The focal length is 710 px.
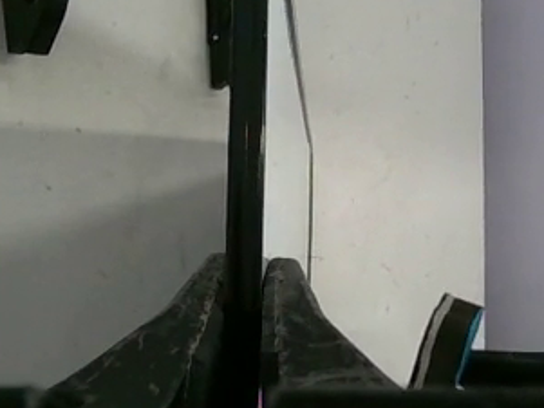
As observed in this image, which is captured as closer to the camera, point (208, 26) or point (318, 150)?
point (208, 26)

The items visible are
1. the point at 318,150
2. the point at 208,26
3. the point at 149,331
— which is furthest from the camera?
the point at 318,150

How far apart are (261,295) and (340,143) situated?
459 millimetres

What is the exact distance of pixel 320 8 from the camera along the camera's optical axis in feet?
1.802

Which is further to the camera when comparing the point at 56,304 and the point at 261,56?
the point at 56,304

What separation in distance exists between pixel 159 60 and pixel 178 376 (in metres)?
0.352

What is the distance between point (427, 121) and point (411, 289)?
0.166 meters

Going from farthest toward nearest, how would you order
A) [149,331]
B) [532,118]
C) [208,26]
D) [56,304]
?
[532,118], [208,26], [56,304], [149,331]

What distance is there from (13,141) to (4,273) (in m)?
0.063

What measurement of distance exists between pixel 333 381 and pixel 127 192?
1.069 ft

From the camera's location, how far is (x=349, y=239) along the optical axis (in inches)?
22.82

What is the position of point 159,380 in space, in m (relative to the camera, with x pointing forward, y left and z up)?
(0.083, 0.013, -0.020)

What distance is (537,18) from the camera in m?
0.823

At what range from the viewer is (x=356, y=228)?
1.937ft

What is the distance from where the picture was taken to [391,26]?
64.1cm

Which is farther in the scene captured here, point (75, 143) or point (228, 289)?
point (75, 143)

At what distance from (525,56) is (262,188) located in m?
0.795

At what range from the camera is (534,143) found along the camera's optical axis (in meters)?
0.825

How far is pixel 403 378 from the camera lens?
25.80 inches

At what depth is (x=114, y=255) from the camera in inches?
15.25

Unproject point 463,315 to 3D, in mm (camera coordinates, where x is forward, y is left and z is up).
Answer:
(313, -85, -49)

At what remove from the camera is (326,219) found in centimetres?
55.2

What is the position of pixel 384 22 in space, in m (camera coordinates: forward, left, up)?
(0.628, -0.100, 0.162)
